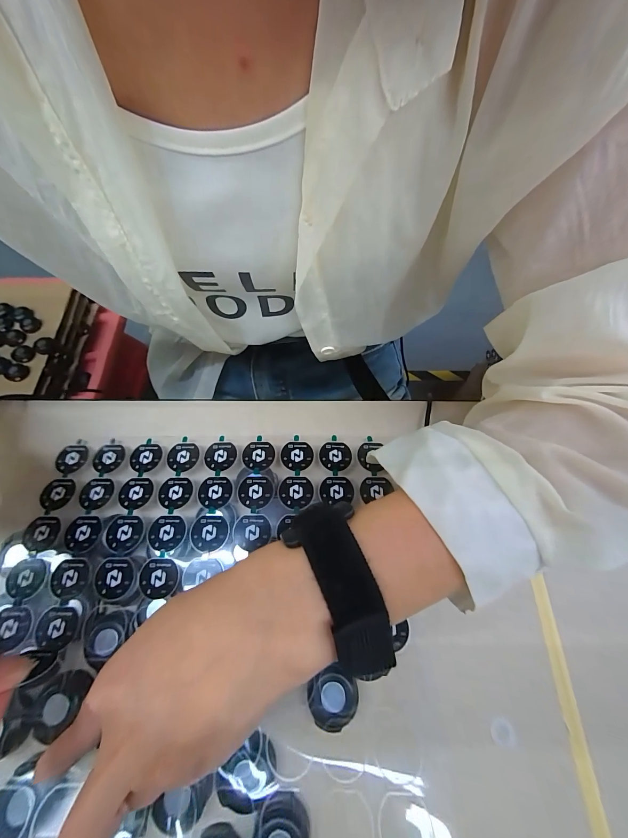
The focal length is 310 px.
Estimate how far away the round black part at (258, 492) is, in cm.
22.1
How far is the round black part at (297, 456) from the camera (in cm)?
23.5
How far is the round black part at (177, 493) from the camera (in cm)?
22.3
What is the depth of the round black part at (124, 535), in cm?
20.9
